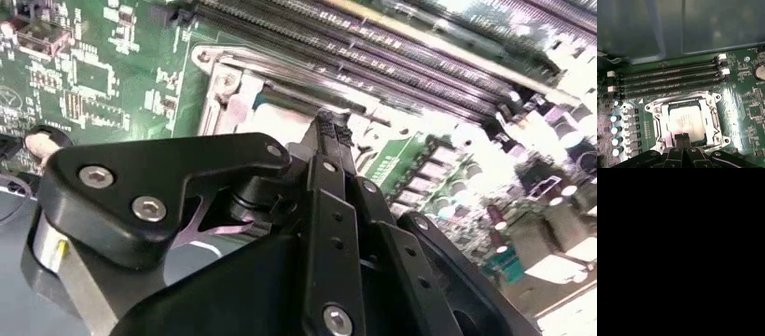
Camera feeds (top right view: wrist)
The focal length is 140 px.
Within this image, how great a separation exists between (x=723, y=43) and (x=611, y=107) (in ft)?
0.559

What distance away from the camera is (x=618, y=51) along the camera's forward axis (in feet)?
0.522

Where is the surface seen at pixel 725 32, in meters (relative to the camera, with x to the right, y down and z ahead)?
(0.048, -0.056, 0.154)

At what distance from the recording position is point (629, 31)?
126 millimetres

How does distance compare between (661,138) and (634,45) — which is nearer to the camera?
(634,45)

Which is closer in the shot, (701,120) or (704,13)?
(704,13)

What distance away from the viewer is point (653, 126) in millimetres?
179

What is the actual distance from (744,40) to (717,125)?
0.114 m

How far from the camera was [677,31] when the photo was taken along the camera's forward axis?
137 millimetres

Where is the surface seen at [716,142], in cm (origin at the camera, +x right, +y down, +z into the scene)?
(4.4, 7.2, 17.2)

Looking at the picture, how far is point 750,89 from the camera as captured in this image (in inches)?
7.56

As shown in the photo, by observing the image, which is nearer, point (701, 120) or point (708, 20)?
point (708, 20)

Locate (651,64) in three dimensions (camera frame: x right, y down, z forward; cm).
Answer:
(-4.2, -2.8, 19.5)

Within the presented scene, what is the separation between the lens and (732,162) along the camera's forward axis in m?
0.098

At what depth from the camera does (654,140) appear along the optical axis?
0.175m

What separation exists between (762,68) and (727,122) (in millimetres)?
87

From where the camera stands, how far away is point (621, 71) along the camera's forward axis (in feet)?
0.633

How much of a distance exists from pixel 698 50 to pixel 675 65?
0.123ft

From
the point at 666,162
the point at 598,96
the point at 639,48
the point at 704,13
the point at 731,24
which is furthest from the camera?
the point at 598,96

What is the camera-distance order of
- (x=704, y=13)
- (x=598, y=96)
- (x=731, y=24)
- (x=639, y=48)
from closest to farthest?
(x=704, y=13) < (x=731, y=24) < (x=639, y=48) < (x=598, y=96)

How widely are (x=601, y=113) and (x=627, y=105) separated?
1.47 inches

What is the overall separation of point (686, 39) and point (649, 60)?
0.229 ft

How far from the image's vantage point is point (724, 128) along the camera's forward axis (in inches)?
7.11
